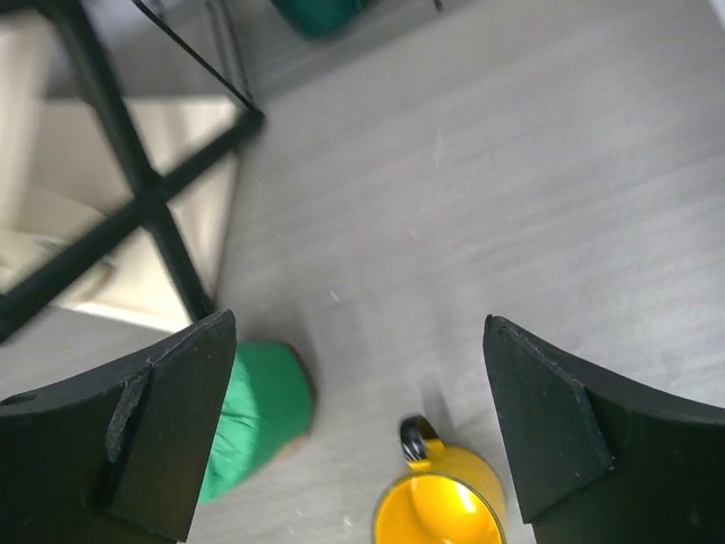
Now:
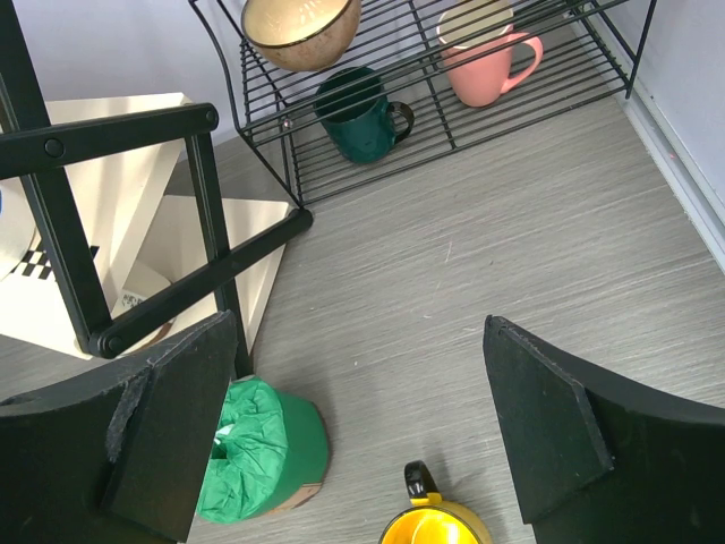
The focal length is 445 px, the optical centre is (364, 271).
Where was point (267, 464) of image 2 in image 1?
[236, 438]
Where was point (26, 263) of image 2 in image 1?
out of view
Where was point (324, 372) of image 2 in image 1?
[299, 309]
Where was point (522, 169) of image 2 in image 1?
[531, 33]
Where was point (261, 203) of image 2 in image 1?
[198, 106]
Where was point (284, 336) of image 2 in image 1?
[249, 269]
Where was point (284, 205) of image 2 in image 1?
[230, 109]
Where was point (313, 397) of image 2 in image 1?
[289, 338]
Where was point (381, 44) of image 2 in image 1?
out of view
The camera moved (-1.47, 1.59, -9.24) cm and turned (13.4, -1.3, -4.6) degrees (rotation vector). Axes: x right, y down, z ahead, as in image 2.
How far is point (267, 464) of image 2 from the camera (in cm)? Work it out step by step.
Match in image 1: (236, 438)
Lens distortion: small
With the camera's turn undone = (236, 438) rotated by (-13.4, 1.3, 4.6) degrees = (213, 556)
Parallax in y = 556 − 464 = 92 px
Pixels from centre = 556 − 271 = 285 px
Depth = (focal length × move down − pixels from centre × move ahead) / parallax = (445 × 1.59 − 285 × (-9.24)) / 92 = (707.55 − (-2633.4)) / 92 = 3340.95 / 92 = 36.3 cm
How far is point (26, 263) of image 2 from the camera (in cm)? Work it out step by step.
Match in image 1: out of view, so can't triangulate
Estimated depth ≈ 39.7 cm
